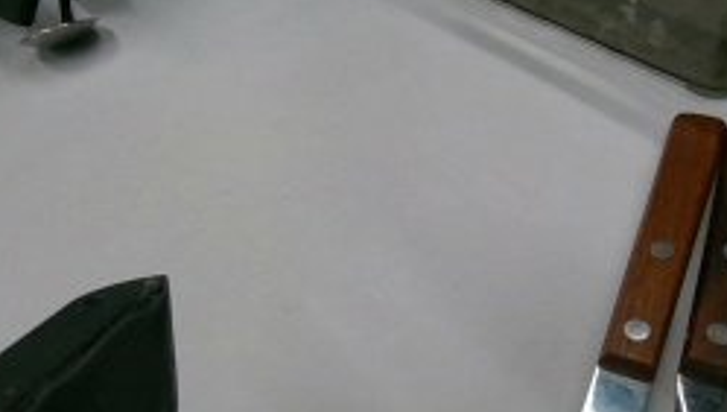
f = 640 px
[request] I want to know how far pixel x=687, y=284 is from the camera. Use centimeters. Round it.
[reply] about 16cm
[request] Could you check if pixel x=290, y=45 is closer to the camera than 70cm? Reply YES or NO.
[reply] YES
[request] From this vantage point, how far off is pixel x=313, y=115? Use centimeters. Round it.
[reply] about 25cm
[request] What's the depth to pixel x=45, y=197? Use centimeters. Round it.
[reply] about 24cm
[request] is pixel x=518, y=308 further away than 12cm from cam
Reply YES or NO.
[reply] YES
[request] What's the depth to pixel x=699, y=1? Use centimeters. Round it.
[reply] about 20cm
